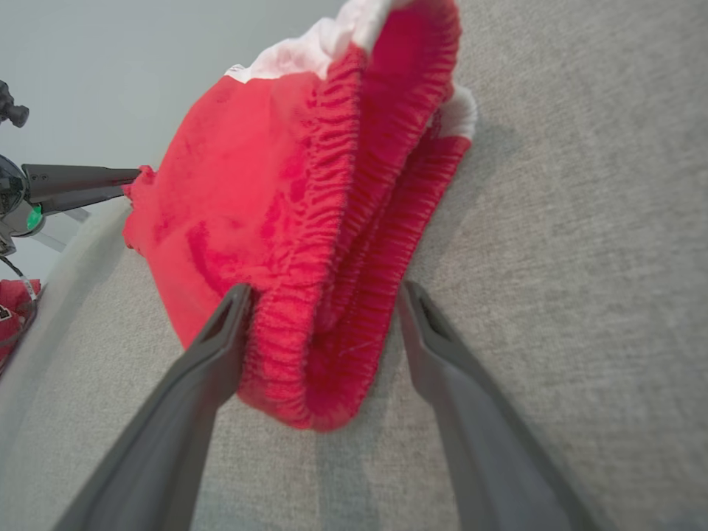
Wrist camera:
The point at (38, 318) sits 330mm from the camera.
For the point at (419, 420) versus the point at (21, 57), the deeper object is the point at (21, 57).
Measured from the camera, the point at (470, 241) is 100mm away.
